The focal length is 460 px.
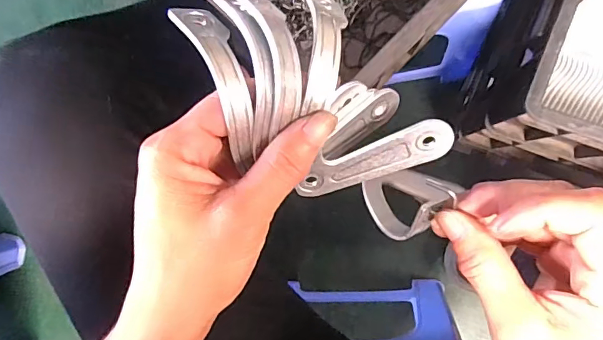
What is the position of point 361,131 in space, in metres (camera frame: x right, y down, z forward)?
(0.030, -0.019, 0.227)

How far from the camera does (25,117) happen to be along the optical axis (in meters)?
0.30

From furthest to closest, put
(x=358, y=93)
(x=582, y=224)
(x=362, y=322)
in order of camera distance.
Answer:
(x=362, y=322), (x=358, y=93), (x=582, y=224)

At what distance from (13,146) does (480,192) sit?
277 millimetres

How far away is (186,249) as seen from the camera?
0.18m

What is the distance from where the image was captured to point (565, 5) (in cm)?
37.1

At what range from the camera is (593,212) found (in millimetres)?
174

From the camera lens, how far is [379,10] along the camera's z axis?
1.486 ft

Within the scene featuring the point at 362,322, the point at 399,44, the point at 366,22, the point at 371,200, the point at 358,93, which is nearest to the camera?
the point at 358,93

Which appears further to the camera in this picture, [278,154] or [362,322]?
[362,322]

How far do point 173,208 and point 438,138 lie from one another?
0.12 metres

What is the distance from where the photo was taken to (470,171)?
0.71 metres

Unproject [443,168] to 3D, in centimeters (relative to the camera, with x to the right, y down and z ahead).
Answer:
(22.3, -0.2, 72.3)

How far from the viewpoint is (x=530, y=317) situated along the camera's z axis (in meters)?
0.19

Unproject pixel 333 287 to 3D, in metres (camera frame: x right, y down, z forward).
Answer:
(0.051, 0.185, 0.728)

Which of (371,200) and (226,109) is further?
(371,200)

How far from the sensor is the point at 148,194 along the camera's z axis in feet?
0.61

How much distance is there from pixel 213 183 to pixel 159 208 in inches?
0.93

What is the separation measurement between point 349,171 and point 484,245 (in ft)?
0.22

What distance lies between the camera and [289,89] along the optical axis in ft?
0.61

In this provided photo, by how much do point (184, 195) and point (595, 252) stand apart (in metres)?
0.16
